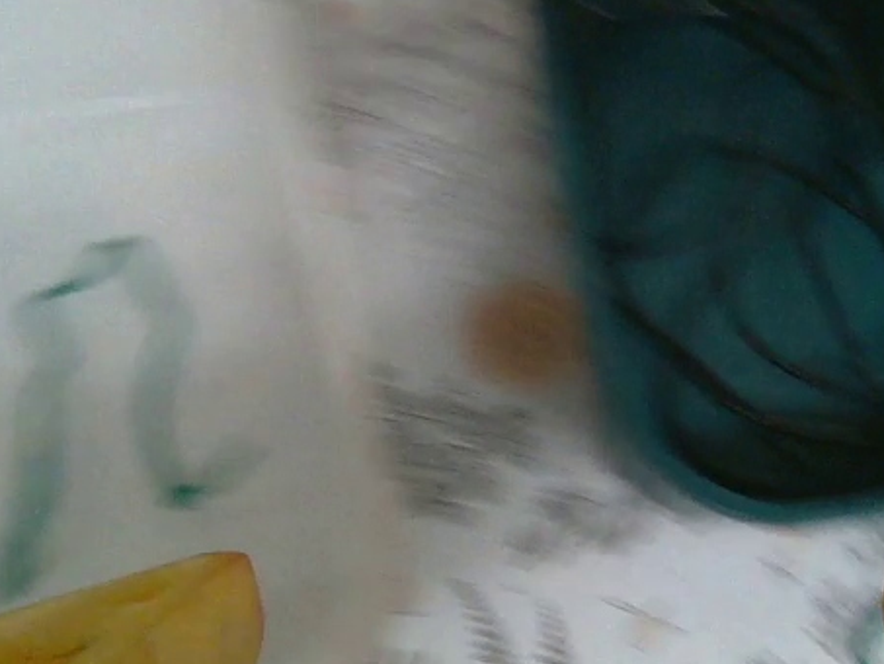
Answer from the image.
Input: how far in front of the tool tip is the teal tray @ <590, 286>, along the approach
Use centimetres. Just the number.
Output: 11.5
